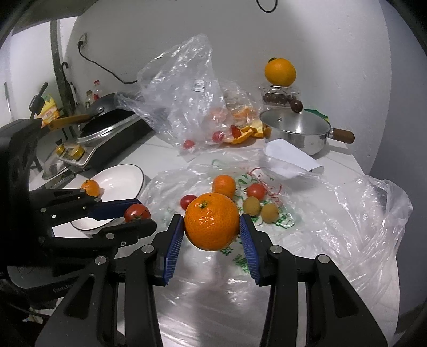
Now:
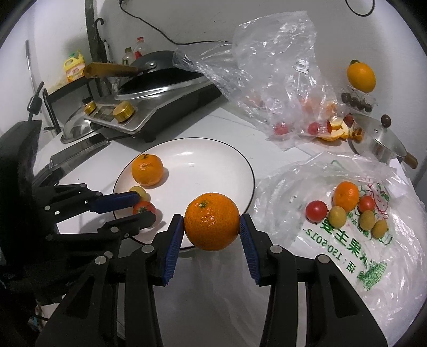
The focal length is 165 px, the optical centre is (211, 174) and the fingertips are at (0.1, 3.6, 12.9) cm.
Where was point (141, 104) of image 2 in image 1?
[90, 144]
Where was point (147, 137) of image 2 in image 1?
[97, 168]
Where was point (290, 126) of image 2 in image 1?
[194, 139]
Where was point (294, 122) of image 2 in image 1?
[196, 136]
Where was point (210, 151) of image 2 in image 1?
[123, 174]
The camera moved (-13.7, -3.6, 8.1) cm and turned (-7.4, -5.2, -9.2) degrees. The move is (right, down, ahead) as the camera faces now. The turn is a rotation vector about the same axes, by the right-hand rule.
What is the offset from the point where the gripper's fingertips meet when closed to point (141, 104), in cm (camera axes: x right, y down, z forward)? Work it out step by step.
Match in image 1: (90, 144)
Lens distortion: too large to triangulate
Depth ≈ 27.5 cm
Right of the camera ≈ -13.3 cm
Down from the camera ≈ -13.4 cm
Offset = (right, down, depth) - fingertips = (-13.3, -13.4, 27.5) - (0.1, 3.6, 12.9) = (-13.4, -17.0, 14.6) cm
If I closed now, would that point be between the fingertips? no
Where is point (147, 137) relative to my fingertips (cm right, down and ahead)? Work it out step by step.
Match in image 1: (97, 168)
Lens distortion: too large to triangulate
Depth ≈ 30.4 cm
Right of the camera ≈ -12.6 cm
Down from the camera ≈ -7.5 cm
Offset = (right, down, depth) - fingertips = (-12.6, -7.5, 30.4) - (0.1, 3.6, 12.9) = (-12.7, -11.1, 17.5) cm
If I closed now, would that point be between the fingertips? no
